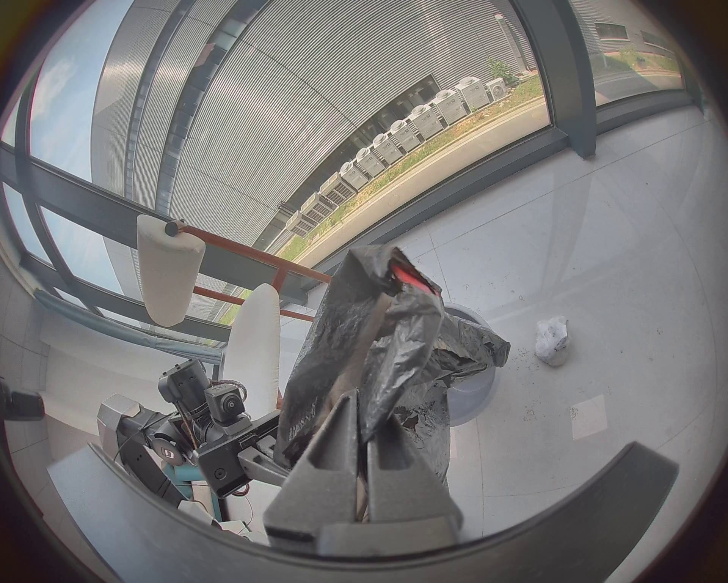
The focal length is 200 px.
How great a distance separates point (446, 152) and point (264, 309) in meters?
0.732

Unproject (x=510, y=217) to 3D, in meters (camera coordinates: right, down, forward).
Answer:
(0.462, -0.233, 0.506)

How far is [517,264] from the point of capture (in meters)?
0.471

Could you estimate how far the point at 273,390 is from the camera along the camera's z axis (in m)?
0.354

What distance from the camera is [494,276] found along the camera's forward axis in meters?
0.510

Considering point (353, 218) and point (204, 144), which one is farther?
point (353, 218)

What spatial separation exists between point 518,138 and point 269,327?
961mm

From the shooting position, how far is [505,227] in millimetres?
514

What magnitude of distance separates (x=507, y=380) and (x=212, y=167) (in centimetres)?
112.7

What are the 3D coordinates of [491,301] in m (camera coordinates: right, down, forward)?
(0.365, 0.028, 0.499)

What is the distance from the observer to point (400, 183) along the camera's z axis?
65.7cm

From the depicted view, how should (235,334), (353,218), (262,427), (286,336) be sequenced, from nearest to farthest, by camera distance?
(262,427) < (235,334) < (353,218) < (286,336)

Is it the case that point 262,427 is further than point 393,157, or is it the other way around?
point 393,157

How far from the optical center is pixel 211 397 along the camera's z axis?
139mm

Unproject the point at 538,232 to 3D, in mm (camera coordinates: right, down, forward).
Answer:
(506, -171, 441)

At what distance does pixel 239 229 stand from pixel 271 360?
2.274 ft

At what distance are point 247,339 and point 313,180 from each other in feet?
1.843

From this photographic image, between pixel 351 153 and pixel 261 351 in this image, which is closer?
pixel 261 351

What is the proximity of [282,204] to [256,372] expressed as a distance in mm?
618

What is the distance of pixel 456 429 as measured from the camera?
453mm

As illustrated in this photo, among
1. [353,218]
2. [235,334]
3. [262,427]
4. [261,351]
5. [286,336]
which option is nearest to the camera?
[262,427]

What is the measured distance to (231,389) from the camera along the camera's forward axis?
0.155 metres

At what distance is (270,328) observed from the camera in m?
0.411
